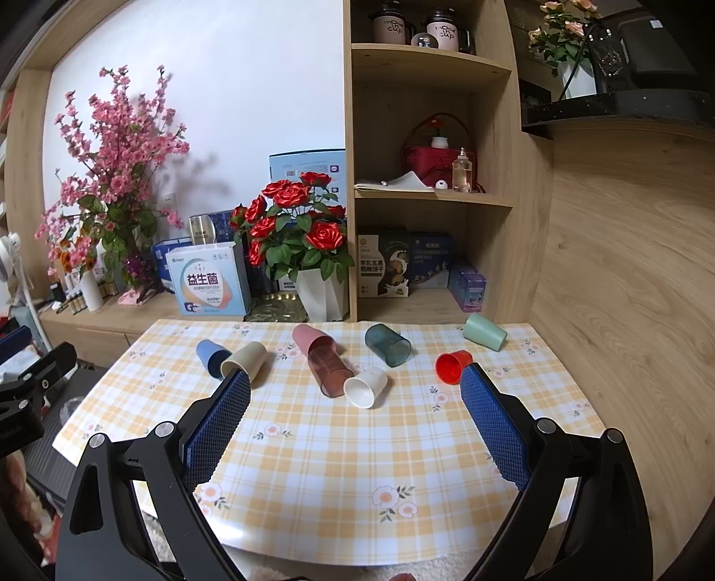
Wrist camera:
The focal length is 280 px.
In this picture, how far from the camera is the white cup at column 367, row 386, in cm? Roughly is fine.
Approximately 48 cm.
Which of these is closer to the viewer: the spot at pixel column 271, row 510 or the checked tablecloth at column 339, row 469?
The spot at pixel column 271, row 510.
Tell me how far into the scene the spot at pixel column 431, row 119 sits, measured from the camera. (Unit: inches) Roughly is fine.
Approximately 28 in.
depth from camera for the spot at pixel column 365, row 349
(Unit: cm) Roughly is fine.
Approximately 66 cm.
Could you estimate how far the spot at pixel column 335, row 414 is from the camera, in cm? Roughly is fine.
Approximately 47 cm.
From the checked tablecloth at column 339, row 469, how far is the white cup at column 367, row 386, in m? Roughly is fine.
Approximately 0.16 m.
